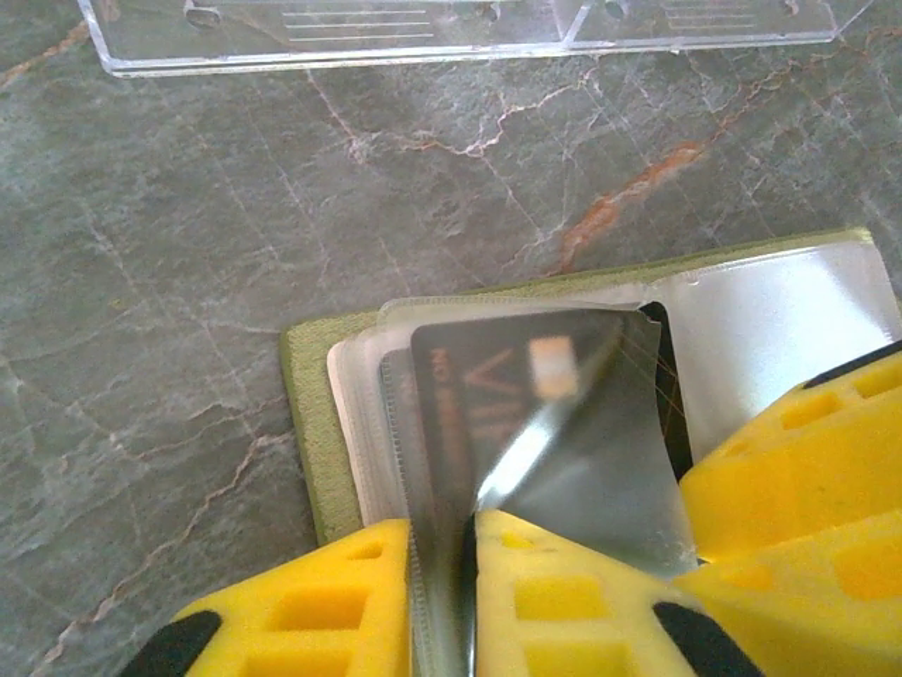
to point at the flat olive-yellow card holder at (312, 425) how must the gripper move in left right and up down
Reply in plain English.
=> 25 millimeters to the left and 15 millimeters up to line up with the flat olive-yellow card holder.
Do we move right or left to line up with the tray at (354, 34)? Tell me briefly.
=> Left, that's it.
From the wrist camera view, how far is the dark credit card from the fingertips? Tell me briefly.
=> About 30 millimeters from the dark credit card.
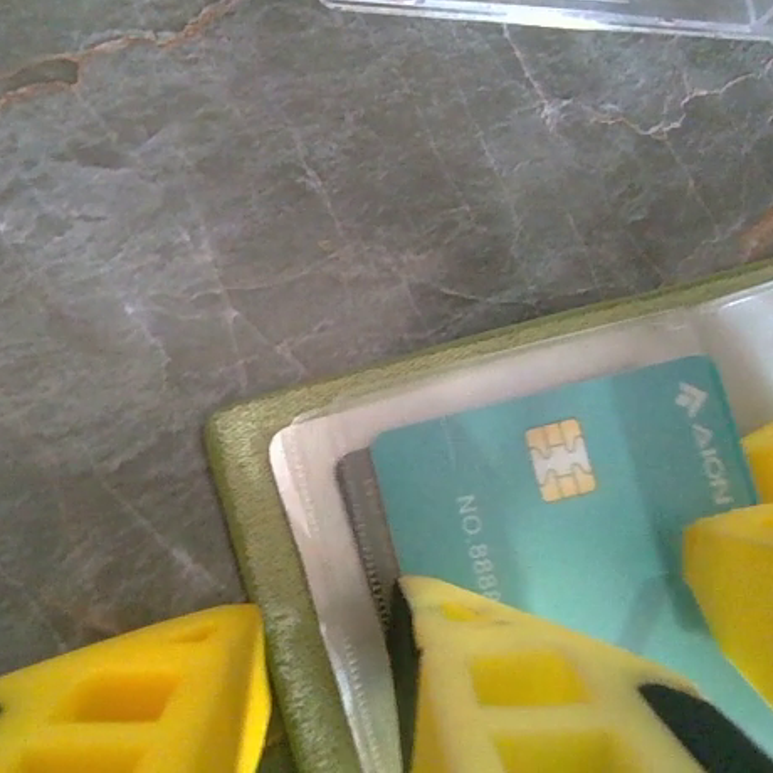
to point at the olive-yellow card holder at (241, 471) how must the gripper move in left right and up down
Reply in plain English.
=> 13 millimeters to the left and 17 millimeters up to line up with the olive-yellow card holder at (241, 471).
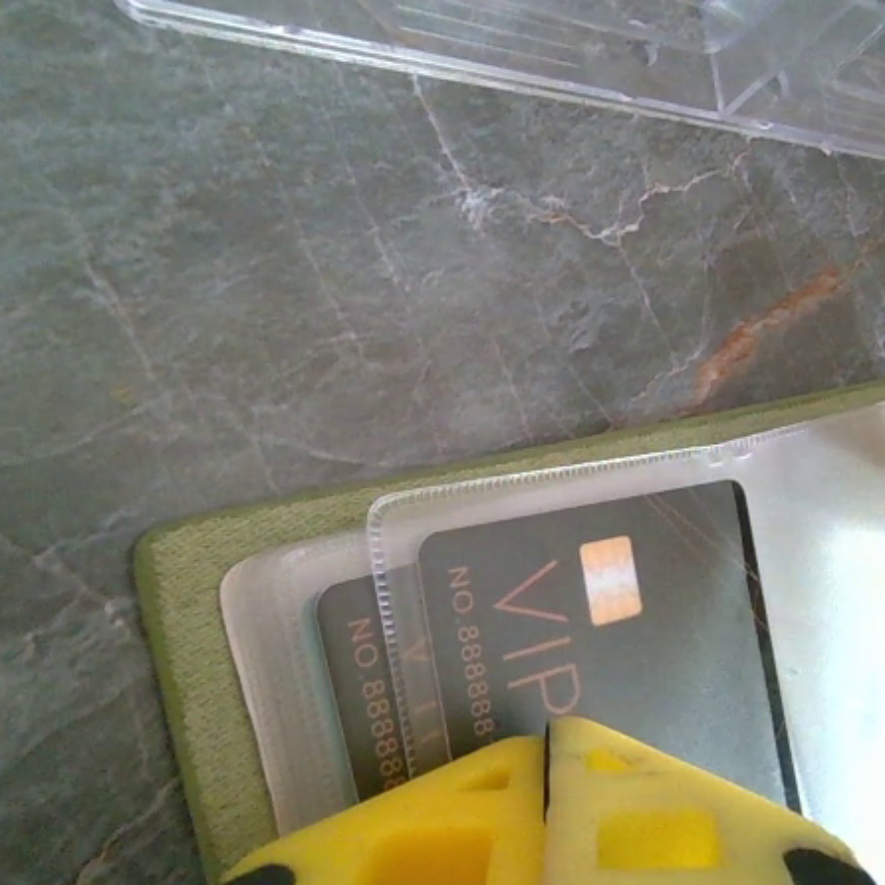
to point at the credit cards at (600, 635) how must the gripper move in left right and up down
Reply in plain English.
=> 5 millimeters to the right and 8 millimeters up to line up with the credit cards at (600, 635).
